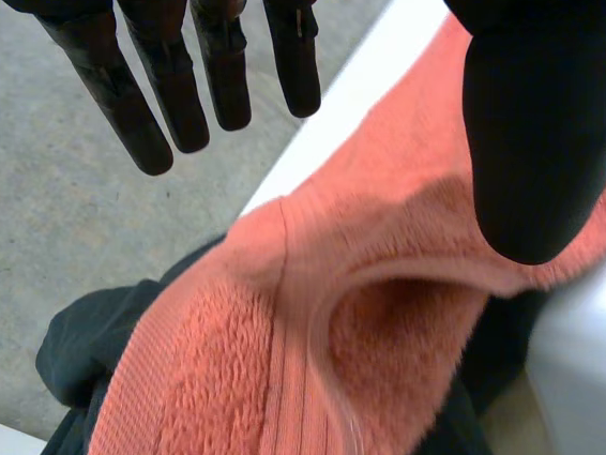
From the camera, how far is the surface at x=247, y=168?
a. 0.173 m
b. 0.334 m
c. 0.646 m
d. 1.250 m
c
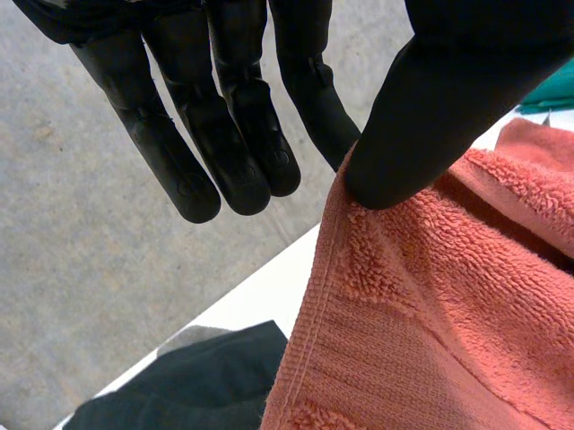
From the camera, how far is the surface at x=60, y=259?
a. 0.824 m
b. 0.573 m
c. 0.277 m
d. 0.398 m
b
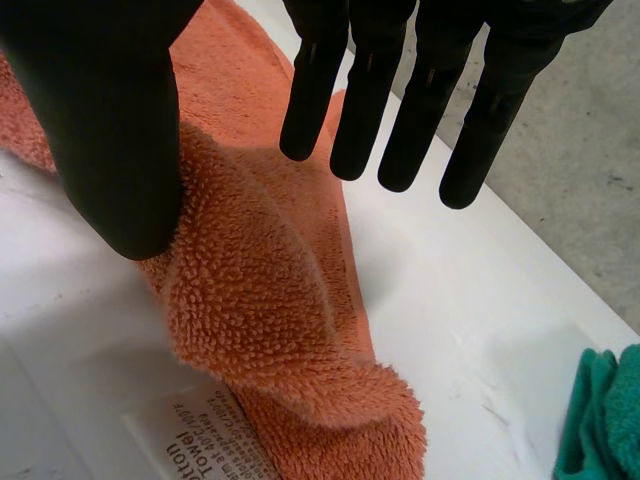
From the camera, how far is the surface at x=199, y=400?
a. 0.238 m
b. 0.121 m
b
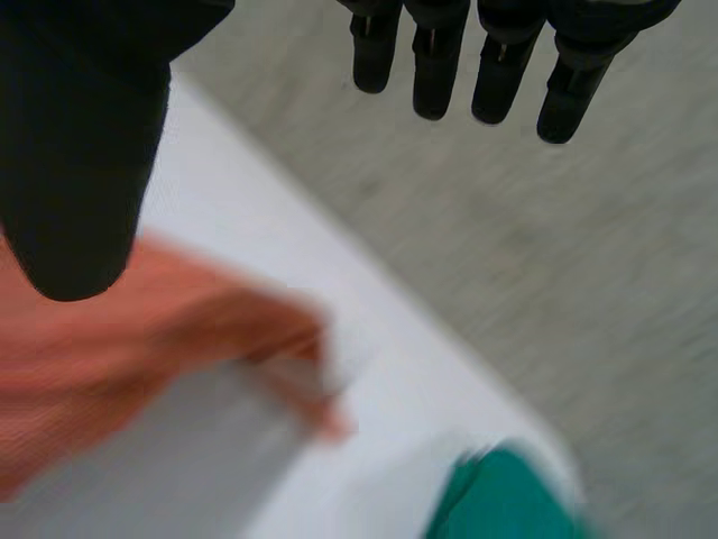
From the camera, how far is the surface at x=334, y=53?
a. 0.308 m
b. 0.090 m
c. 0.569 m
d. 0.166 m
c
